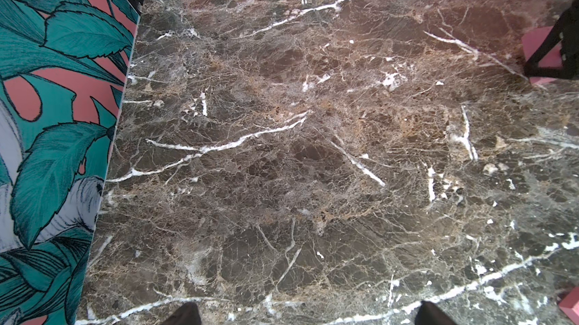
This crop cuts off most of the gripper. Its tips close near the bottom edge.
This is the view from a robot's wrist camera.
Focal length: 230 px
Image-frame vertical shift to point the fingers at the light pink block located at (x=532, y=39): Up.
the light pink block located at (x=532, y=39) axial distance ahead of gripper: 27.7 centimetres.
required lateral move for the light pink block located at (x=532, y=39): Right.
